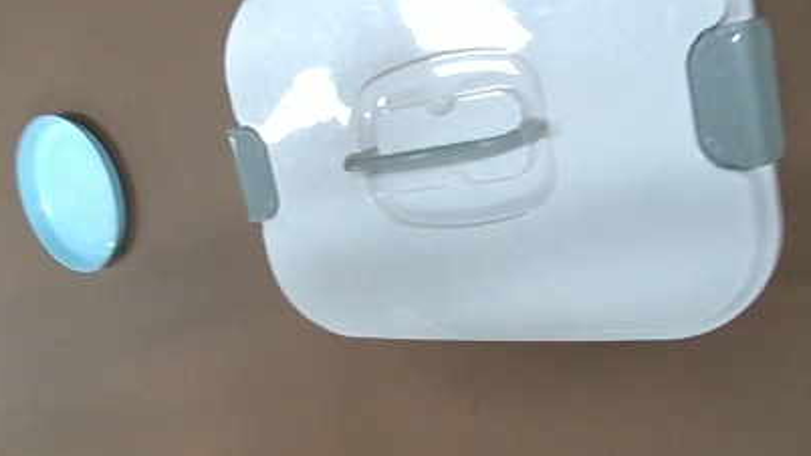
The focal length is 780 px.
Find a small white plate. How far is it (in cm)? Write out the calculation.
Location: (67, 176)
Endpoints: (52, 115), (91, 271)
Apparent size = sqrt((91 - 52)^2 + (271 - 115)^2) = 161 px
Actual size ≈ 18.7 cm
Depth = focal length * actual size / apparent size = 780 * 18.7 / 161 = 90.6 cm
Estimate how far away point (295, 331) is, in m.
0.778
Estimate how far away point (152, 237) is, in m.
0.864
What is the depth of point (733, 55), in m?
0.353
